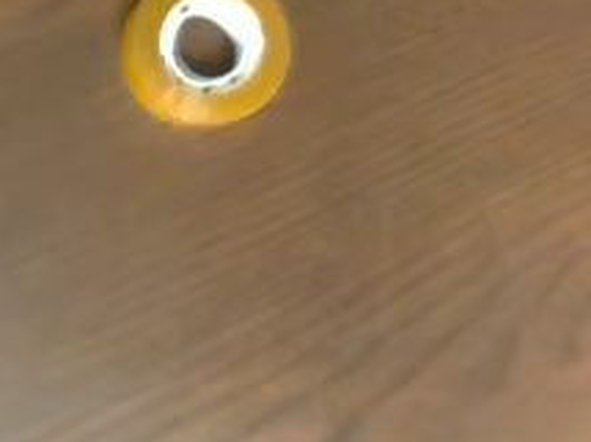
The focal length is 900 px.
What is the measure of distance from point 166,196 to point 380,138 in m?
0.085

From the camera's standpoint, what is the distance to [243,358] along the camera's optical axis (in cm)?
32.4

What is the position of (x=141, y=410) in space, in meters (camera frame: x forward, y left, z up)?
(0.310, 0.054, -0.066)

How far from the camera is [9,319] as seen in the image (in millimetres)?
292

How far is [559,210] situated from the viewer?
37.2 centimetres

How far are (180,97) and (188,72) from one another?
1.1 centimetres

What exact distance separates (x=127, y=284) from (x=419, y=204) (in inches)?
4.55

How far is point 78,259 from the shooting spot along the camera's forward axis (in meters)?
0.300

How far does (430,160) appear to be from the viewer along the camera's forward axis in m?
0.350

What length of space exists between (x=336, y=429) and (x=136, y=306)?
8.9 centimetres

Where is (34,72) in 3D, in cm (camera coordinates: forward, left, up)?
(29.2, 8.9, 5.0)

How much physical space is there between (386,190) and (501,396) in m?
0.094

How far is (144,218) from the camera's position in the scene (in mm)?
308

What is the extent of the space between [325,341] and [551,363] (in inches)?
3.81

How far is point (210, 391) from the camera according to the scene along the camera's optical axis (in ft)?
1.049

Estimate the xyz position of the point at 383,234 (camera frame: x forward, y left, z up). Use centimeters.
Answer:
(34.3, -3.1, -0.5)

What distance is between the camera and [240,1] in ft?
0.982

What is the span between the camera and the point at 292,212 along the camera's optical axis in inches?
12.95
